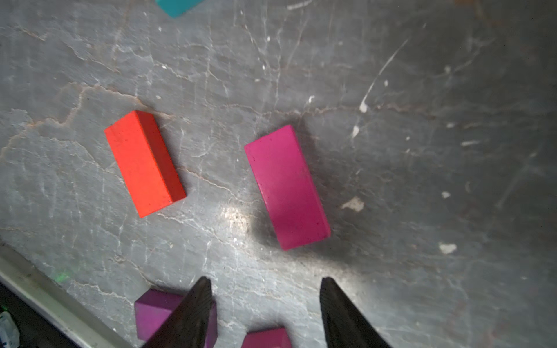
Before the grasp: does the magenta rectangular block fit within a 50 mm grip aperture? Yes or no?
yes
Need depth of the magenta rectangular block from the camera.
About 107 mm.
